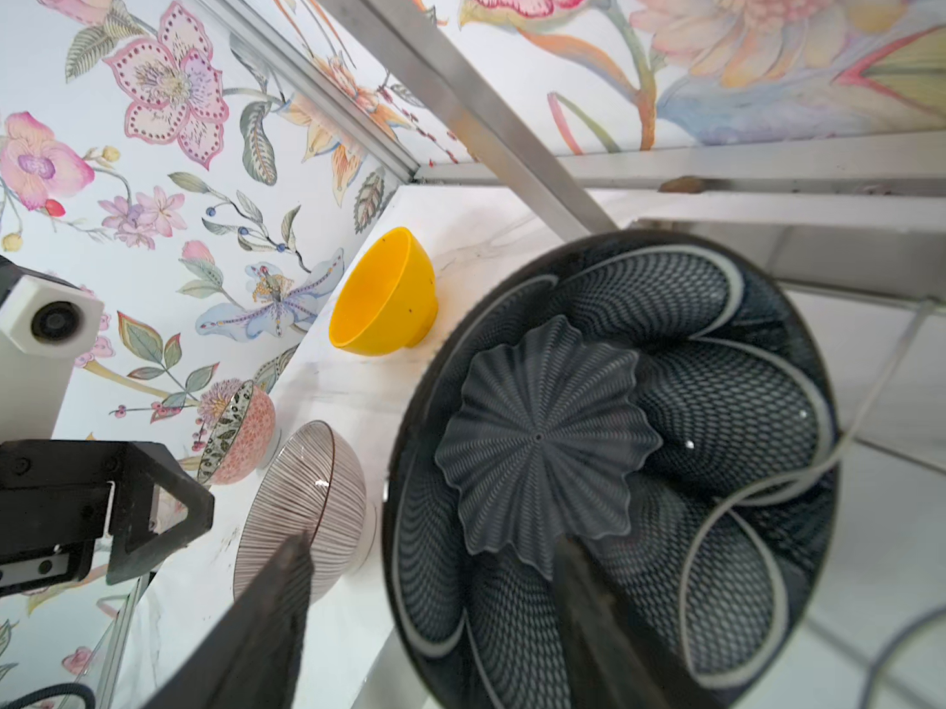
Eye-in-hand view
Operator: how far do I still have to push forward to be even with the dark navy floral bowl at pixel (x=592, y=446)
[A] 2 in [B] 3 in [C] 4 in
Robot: A
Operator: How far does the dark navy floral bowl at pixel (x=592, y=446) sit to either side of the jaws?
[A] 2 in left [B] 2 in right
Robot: B
